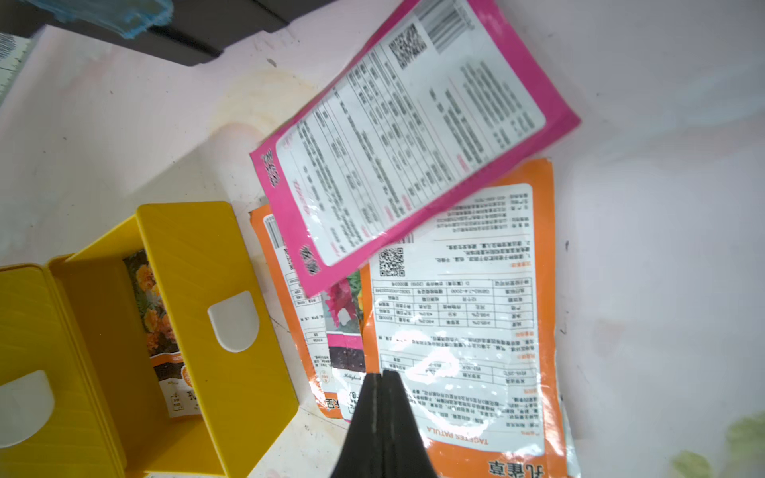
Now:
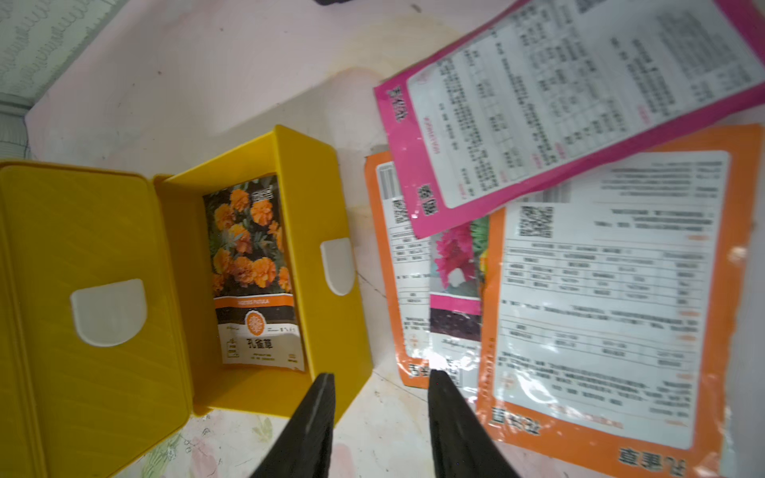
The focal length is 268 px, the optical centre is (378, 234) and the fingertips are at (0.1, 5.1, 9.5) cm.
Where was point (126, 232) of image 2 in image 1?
[20, 326]
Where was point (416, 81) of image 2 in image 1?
[282, 145]
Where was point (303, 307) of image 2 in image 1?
[193, 376]
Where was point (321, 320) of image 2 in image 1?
[219, 381]
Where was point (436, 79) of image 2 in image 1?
[297, 142]
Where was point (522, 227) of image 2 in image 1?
[381, 268]
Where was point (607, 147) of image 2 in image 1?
[440, 196]
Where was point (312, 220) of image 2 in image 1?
[198, 286]
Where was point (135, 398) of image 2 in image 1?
out of view
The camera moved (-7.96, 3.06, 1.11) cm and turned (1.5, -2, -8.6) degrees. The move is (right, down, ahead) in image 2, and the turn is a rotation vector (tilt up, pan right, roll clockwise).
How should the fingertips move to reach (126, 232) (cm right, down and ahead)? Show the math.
Same point in image 1: (20, 326)
Lens distortion: small
Without the rotation = (20, 326) rotated by (-1.5, 2, 8.6) degrees = (33, 278)
Shift in x = 33 - 126 = -93 px
Pixels from centre = 33 - 378 = -345 px
Depth = (focal length * move right - pixels from centre * move ahead) / shift = (268 * (-7.96) - (-345) * 1.11) / (-93) = (-2133.28 - (-382.95)) / (-93) = -1750.33 / (-93) = 18.8 cm
Right of the camera = (x - centre x) * depth / focal length = (126 - 378) * 18.8 / 268 = -17.7 cm
Down from the camera = (y - centre y) * depth / focal length = (232 - 234) * 18.8 / 268 = -0.1 cm
Offset = (right, down, depth) - fingertips = (-17.7, -0.1, 18.8) - (0.1, 5.1, 9.5) = (-17.8, -5.2, 9.3) cm
Would closing now pinch that exact spot? no
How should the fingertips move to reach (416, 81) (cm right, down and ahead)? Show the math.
Same point in image 1: (282, 145)
Lens distortion: small
Without the rotation = (282, 145) rotated by (-1.5, 2, 8.6) degrees = (307, 141)
Shift in x = 307 - 416 = -109 px
Pixels from centre = 307 - 378 = -71 px
Depth = (focal length * move right - pixels from centre * move ahead) / shift = (268 * (-7.96) - (-71) * 1.11) / (-109) = (-2133.28 - (-78.81)) / (-109) = -2054.47 / (-109) = 18.8 cm
Right of the camera ~ 2.6 cm
Down from the camera ~ -10.0 cm
Offset = (right, down, depth) - fingertips = (2.6, -10.0, 18.8) - (0.1, 5.1, 9.5) = (2.5, -15.1, 9.3) cm
Would closing now pinch that exact spot? no
